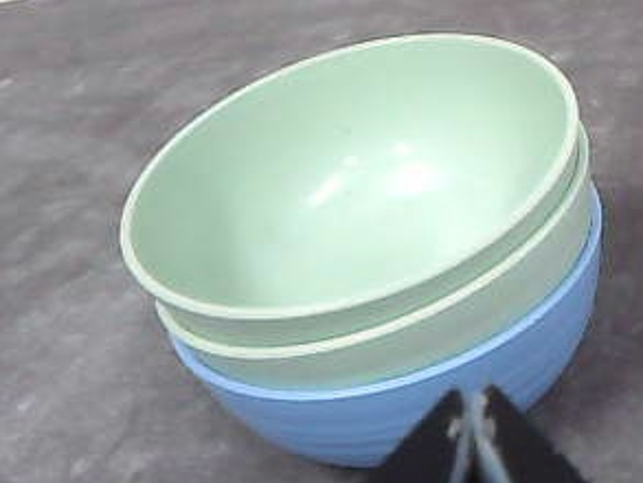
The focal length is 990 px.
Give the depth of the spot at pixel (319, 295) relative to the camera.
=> Relative to the camera, the spot at pixel (319, 295) sits at a depth of 35.3cm.
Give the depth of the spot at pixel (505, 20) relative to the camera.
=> Relative to the camera, the spot at pixel (505, 20) sits at a depth of 57.0cm.
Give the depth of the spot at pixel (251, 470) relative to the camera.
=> Relative to the camera, the spot at pixel (251, 470) sits at a depth of 32.5cm.
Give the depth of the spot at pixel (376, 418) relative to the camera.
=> Relative to the camera, the spot at pixel (376, 418) sits at a depth of 25.8cm.
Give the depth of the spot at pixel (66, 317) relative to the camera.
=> Relative to the camera, the spot at pixel (66, 317) sits at a depth of 44.0cm.
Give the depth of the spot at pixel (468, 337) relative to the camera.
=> Relative to the camera, the spot at pixel (468, 337) sits at a depth of 24.9cm.
